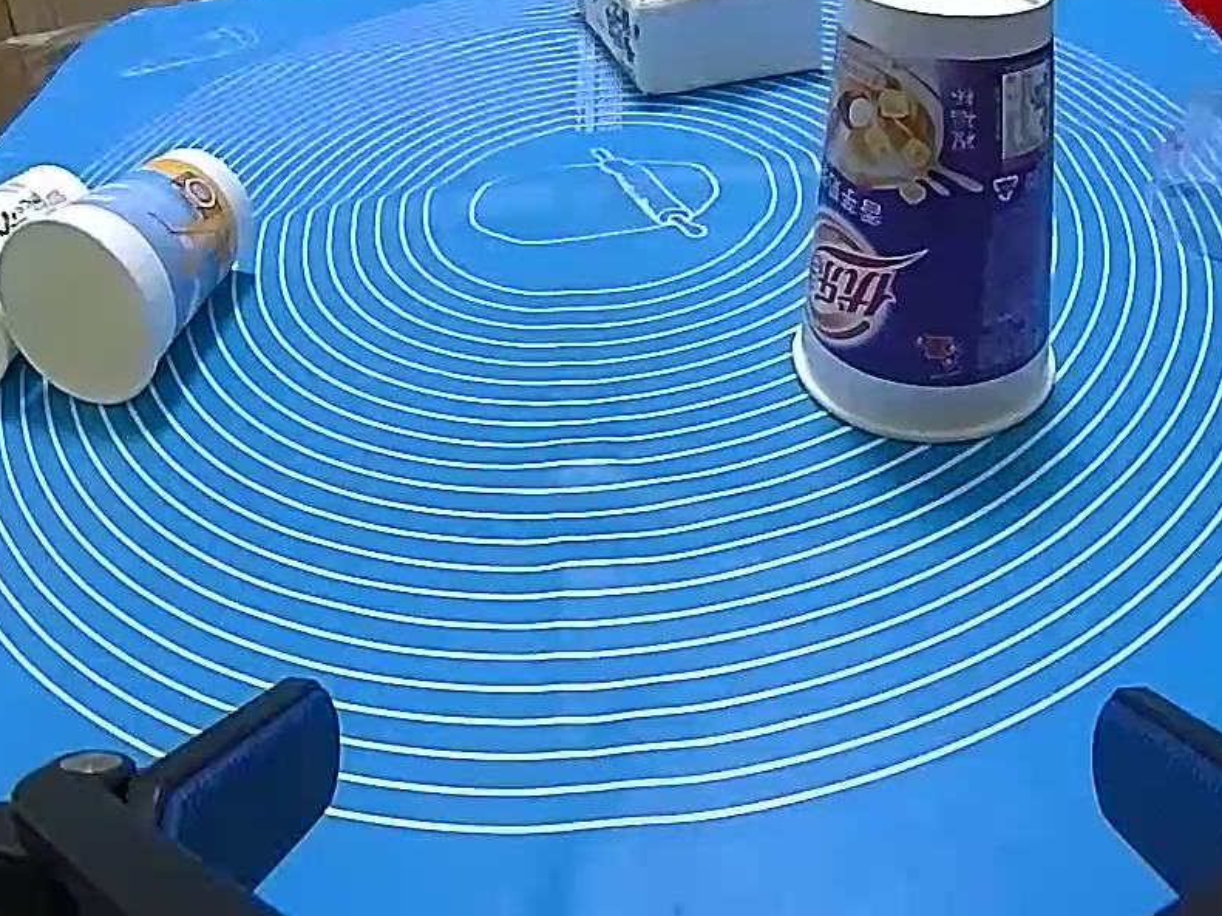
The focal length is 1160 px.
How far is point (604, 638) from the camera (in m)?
0.274
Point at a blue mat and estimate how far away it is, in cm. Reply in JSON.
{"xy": [569, 491], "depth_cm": 31.3}
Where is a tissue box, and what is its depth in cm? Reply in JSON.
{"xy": [695, 5], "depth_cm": 48.2}
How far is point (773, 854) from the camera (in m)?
0.228
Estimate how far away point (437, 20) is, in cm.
60.0
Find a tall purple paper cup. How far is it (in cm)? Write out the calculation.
Location: (935, 198)
Edge pixels: (819, 193), (1053, 196)
Size in pixels = sqrt((1053 - 819)^2 + (196 - 193)^2) = 234 px
Physical size ≈ 6.2 cm
Distance from the camera = focal length * physical size / size in pixels = 1160 * 6.2 / 234 = 30.7 cm
